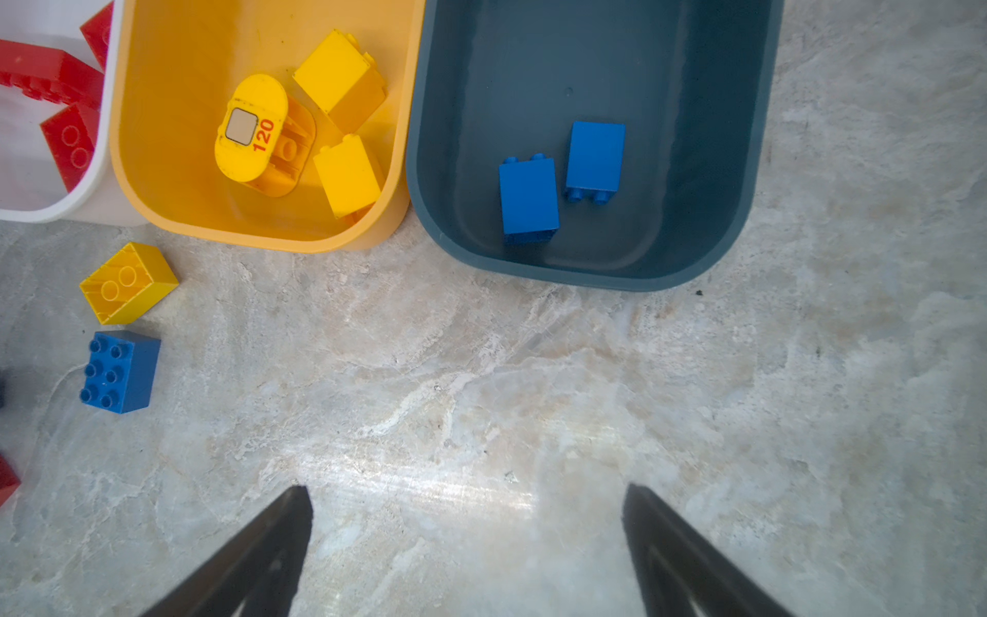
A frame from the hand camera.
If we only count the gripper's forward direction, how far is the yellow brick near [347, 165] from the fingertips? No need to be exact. The yellow brick near [347, 165] is 16 centimeters ahead.
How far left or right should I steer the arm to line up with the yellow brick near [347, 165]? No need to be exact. From here, 7 centimeters left.
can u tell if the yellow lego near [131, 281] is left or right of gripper Hmm, left.
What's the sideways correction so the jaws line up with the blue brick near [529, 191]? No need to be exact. Roughly 4 centimeters right.
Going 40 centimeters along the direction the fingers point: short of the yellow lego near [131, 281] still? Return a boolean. False
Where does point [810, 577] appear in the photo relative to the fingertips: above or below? In the photo, point [810, 577] is below the fingertips.
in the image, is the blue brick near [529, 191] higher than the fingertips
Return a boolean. True.
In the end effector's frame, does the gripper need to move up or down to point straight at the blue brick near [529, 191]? Go up.
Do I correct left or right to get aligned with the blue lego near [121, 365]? I'm going with left.
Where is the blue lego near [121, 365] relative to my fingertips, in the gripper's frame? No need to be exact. It's 24 centimeters left, 5 centimeters down and 14 centimeters forward.
